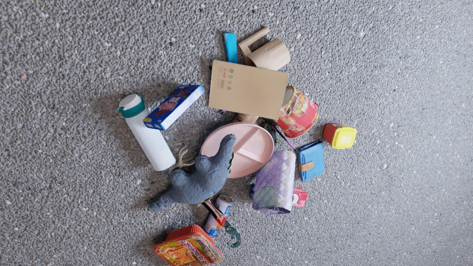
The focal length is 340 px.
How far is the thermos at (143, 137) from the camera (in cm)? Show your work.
Edges: (126, 96), (169, 168)
Actual size across the view ≈ 22.9 cm
Size in pixels = √((169 - 126)² + (168 - 96)²) = 84 px
Distance from the camera = focal length · actual size / size in pixels = 340 · 22.9 / 84 = 92.7 cm
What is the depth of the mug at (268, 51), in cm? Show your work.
Edges: (254, 33), (277, 70)
Actual size across the view ≈ 12.3 cm
Size in pixels = √((277 - 254)² + (70 - 33)²) = 44 px
Distance from the camera = focal length · actual size / size in pixels = 340 · 12.3 / 44 = 95.0 cm
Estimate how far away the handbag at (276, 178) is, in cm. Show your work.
Edges: (277, 150), (272, 214)
Actual size across the view ≈ 20.2 cm
Size in pixels = √((277 - 272)² + (214 - 150)²) = 64 px
Distance from the camera = focal length · actual size / size in pixels = 340 · 20.2 / 64 = 107.3 cm
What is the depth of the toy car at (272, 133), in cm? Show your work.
Edges: (263, 121), (278, 142)
Actual size across the view ≈ 8.3 cm
Size in pixels = √((278 - 263)² + (142 - 121)²) = 26 px
Distance from the camera = focal length · actual size / size in pixels = 340 · 8.3 / 26 = 108.5 cm
